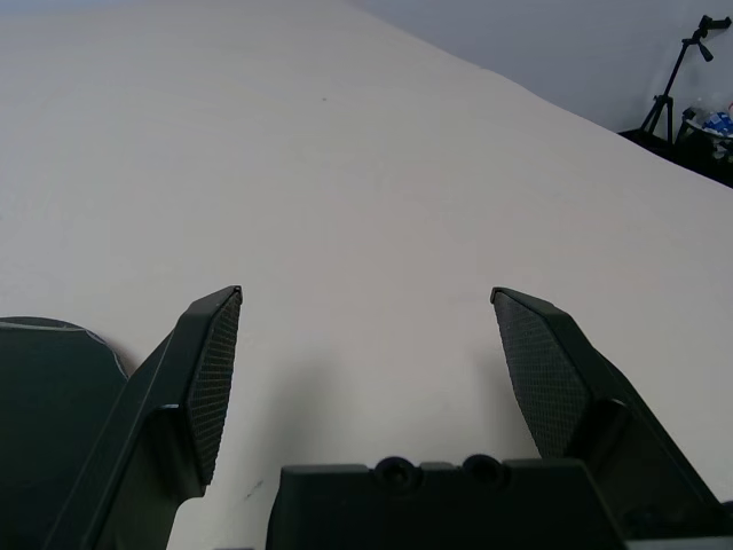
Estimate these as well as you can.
**Estimate the camera's range to pixel x=56, y=317.**
19.7 centimetres.

**Which one's nearer, pixel x=209, y=338 or pixel x=133, y=493?**
Pixel x=133, y=493.

**Give the depth of pixel x=706, y=533 relative to the camera.**
6.3 centimetres.

**Compute the depth of pixel x=416, y=523 in camera coordinates.**
5.5 centimetres.

**Quick one: depth of pixel x=542, y=411?**
10.4 centimetres.

**If I'm looking through this camera, how far away is pixel x=211, y=334?**
10.0 centimetres.

